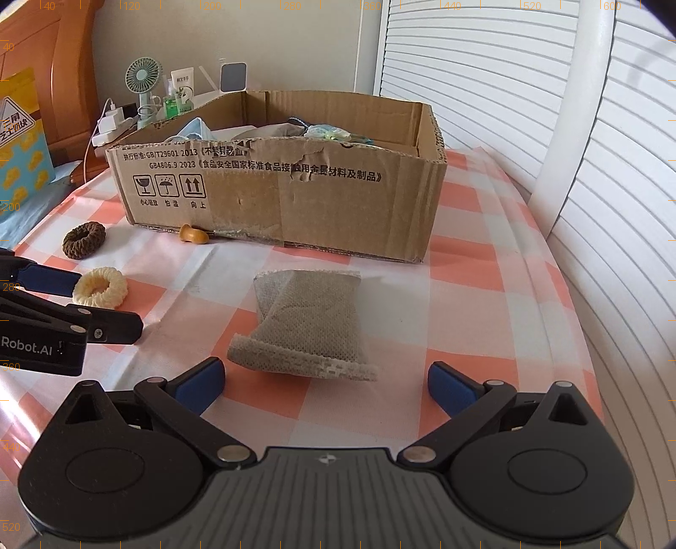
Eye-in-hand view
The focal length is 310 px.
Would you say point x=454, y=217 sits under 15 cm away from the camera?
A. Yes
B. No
B. No

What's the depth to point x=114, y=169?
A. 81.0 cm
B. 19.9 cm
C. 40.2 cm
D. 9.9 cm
B. 19.9 cm

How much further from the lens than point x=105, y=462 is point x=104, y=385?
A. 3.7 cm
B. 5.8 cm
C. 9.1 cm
C. 9.1 cm

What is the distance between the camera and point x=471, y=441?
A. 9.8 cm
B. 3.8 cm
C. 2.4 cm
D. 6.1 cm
D. 6.1 cm

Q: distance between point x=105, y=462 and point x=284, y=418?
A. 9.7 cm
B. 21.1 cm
A. 9.7 cm

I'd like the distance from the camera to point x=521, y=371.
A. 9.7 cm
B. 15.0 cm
B. 15.0 cm

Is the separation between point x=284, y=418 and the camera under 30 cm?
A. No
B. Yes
B. Yes

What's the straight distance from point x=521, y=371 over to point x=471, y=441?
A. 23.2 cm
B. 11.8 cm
B. 11.8 cm

